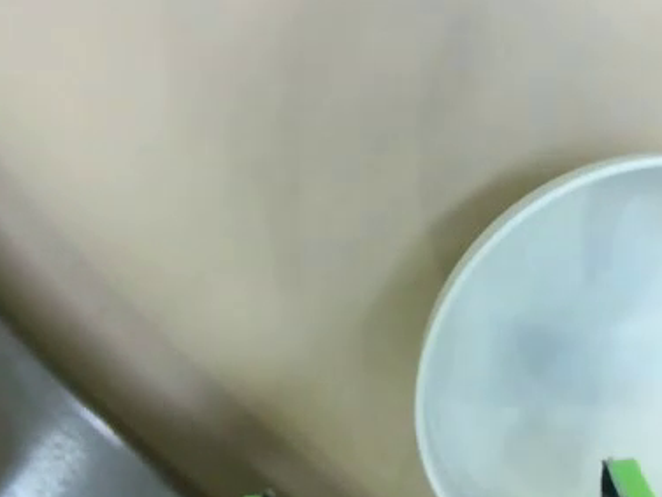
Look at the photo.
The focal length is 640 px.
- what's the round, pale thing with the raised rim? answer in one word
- bowl
- is the camera less than 4 inches away from the point at (636, 352)
Answer yes or no.
- No.
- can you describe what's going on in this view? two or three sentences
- a pale, round dish sits on a plain beige surface, partly cut off by the right side of the view. there's a shiny grey metallic thing in the lower left corner, and small bits of bright green show along the bottom edge. the picture is rather blurry and nothing seems to be inside the dish.
- Quick check: how far is the point at (636, 352) from point (139, 352)? Answer in inches.
- ~6.1 inches.
- In this picture, how far from the camera is point (25, 225)? Answer in inches.
- ~7.4 inches.
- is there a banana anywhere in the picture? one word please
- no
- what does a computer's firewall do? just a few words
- blocks unwanted network traffic
